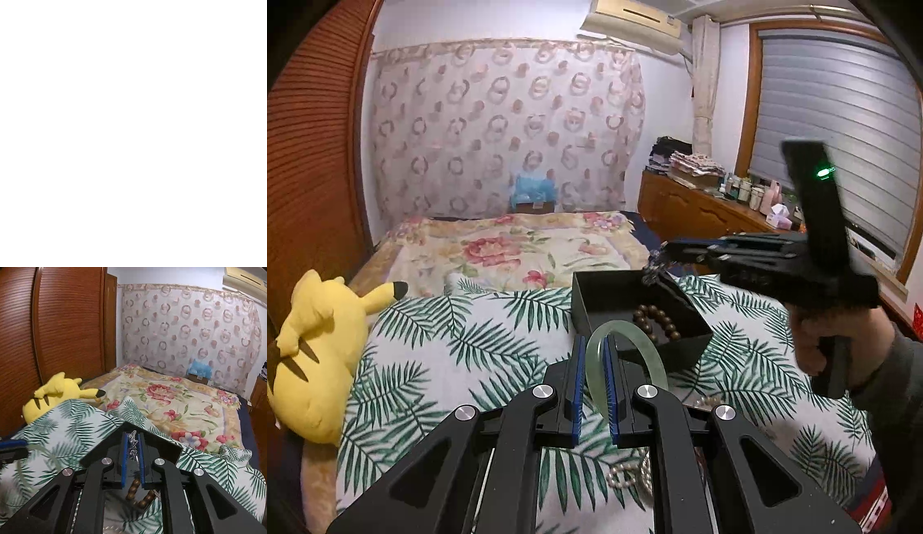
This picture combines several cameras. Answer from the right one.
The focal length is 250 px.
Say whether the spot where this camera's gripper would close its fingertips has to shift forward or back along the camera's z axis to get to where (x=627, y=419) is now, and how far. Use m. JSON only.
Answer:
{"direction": "back", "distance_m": 0.059}

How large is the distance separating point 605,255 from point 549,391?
1.048m

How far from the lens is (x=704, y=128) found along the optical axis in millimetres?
1717

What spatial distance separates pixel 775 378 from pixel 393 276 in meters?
1.084

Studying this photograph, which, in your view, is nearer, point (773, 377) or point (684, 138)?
point (773, 377)

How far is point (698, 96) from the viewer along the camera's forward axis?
162.5cm

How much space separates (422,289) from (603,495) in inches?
33.40

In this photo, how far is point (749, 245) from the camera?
19.5 centimetres

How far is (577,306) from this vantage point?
0.918 feet

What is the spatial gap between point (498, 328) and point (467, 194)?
1884 millimetres

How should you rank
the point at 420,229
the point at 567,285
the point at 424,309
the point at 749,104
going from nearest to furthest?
the point at 424,309
the point at 567,285
the point at 420,229
the point at 749,104

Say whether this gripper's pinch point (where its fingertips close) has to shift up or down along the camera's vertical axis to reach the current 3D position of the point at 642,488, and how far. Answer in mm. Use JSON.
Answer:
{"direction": "down", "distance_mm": 136}

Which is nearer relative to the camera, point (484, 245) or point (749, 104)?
point (484, 245)

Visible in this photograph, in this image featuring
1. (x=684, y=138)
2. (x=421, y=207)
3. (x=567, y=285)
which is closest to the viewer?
(x=567, y=285)

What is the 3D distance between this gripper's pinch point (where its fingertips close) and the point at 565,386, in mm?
46

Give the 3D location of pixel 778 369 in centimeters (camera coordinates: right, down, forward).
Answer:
(25.7, 12.5, 26.8)

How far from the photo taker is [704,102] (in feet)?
5.291

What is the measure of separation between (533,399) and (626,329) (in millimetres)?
90

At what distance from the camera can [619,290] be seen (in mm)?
329

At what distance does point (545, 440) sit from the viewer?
2.66 inches

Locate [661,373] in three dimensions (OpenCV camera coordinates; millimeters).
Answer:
(39, 55, 138)

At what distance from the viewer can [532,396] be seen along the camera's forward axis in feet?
0.251

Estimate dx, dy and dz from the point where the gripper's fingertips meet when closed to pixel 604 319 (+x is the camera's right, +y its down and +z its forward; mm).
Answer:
(13, 17, 195)

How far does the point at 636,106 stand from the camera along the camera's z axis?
179.2cm

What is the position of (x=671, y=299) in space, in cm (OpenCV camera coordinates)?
(10.0, 2.6, 31.9)

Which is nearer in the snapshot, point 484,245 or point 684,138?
point 484,245

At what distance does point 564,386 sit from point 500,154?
204.5 cm
